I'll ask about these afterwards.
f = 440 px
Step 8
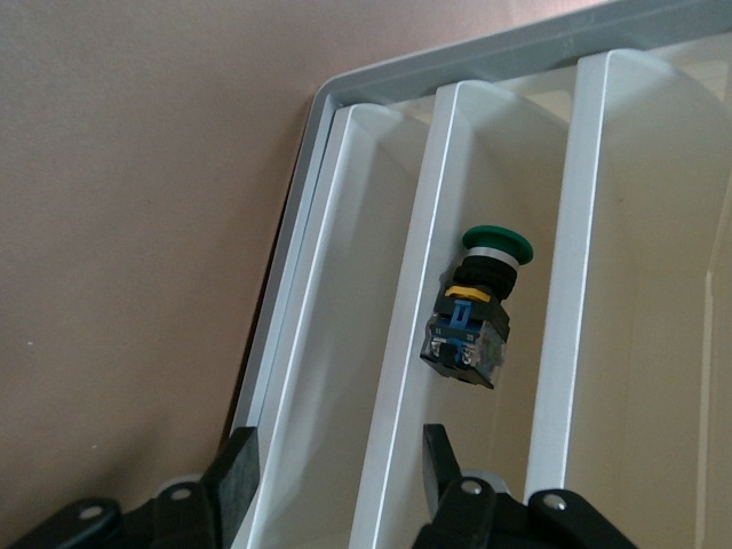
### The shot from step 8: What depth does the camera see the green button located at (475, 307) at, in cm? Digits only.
21.2

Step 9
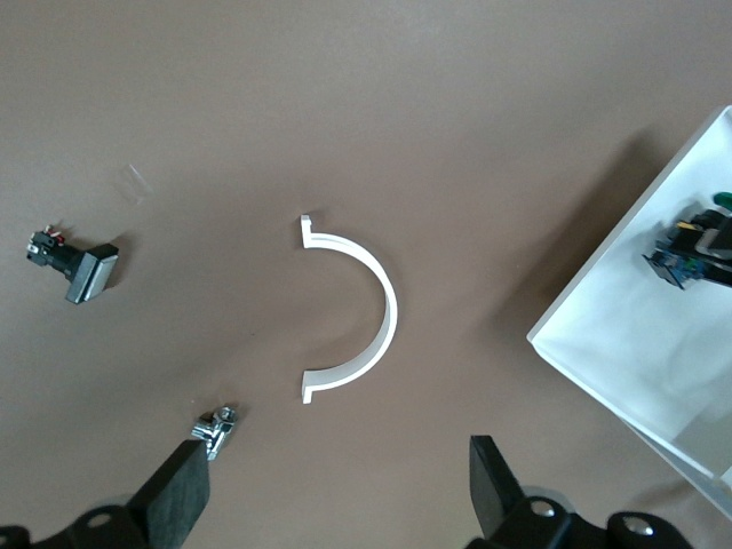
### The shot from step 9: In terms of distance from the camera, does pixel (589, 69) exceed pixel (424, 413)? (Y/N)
N

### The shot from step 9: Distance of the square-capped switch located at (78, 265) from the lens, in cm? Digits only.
37.1

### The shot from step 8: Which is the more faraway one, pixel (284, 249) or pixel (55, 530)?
pixel (284, 249)

